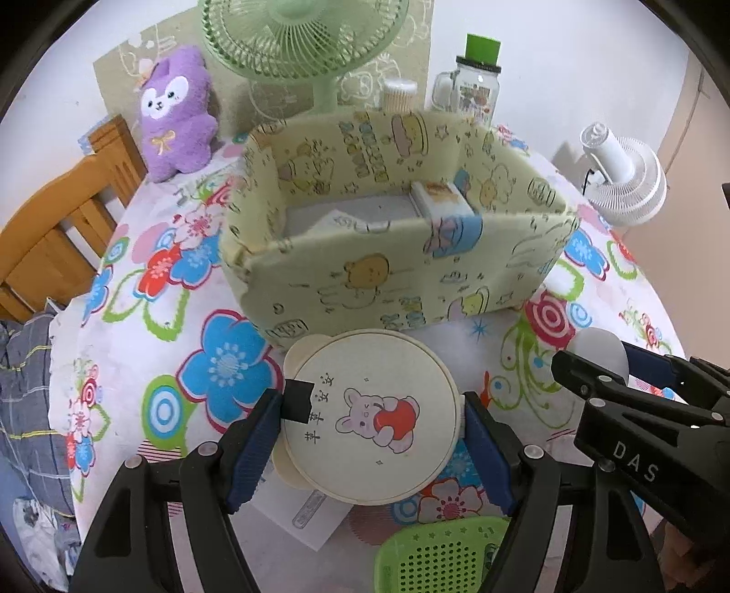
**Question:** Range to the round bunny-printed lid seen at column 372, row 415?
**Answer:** About 10.6 cm

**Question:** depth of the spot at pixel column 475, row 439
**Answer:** About 9.1 cm

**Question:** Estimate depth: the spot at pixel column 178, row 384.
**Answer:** About 17.3 cm

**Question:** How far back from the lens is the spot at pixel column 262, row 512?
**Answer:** About 13.5 cm

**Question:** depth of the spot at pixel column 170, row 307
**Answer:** About 20.7 cm

